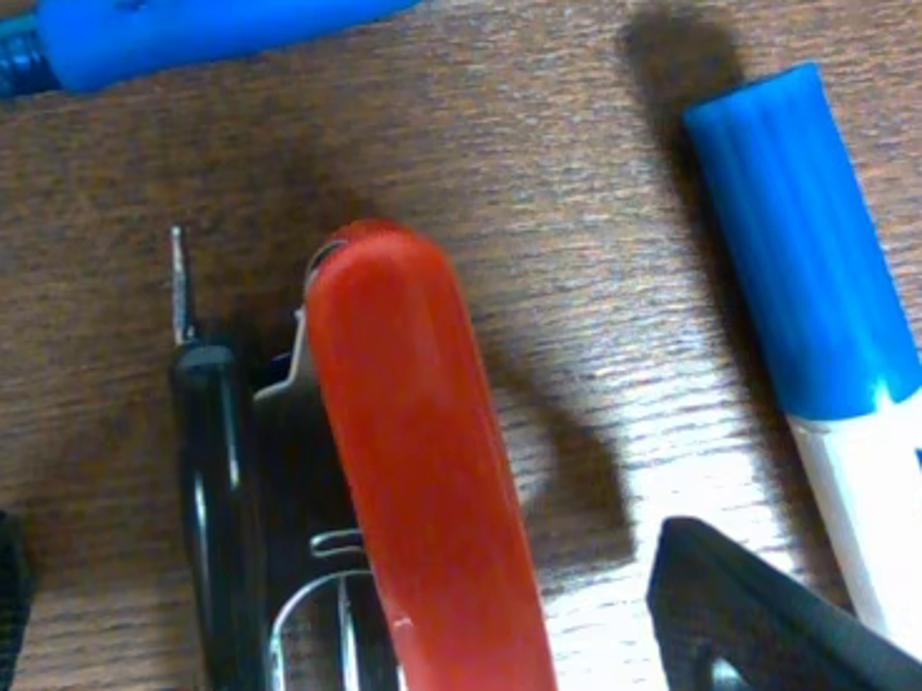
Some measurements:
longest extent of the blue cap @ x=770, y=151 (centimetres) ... 3.8
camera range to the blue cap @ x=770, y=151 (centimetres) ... 8.8
